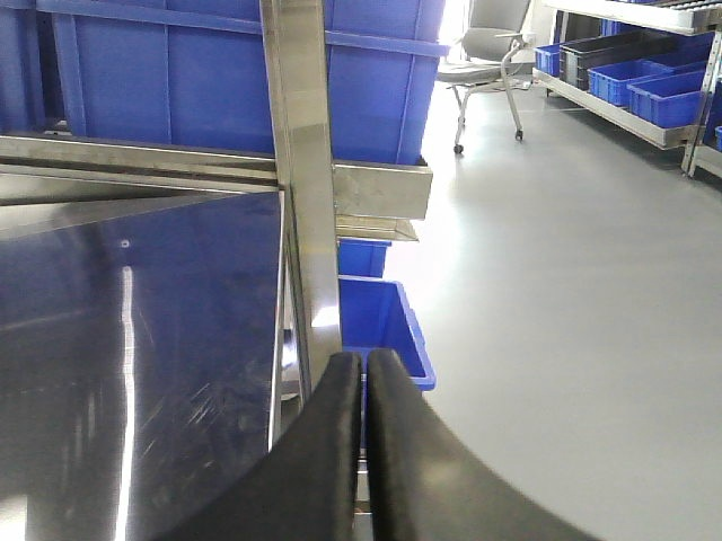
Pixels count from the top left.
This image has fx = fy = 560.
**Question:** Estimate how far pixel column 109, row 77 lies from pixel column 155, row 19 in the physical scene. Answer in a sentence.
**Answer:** It's about 9.3 centimetres.

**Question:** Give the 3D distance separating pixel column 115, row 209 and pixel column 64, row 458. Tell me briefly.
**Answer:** Just about 36.0 centimetres.

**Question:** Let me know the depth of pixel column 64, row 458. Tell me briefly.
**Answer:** Roughly 29.3 centimetres.

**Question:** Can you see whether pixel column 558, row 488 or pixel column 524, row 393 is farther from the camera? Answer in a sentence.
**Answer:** That's pixel column 524, row 393.

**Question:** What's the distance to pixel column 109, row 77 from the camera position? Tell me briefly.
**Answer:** 66.6 centimetres.

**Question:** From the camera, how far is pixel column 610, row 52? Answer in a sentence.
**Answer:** I'd estimate 349.0 centimetres.

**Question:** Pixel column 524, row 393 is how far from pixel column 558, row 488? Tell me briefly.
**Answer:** Best guess: 29.1 centimetres.

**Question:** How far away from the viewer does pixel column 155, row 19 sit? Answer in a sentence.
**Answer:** It's 62.8 centimetres away.

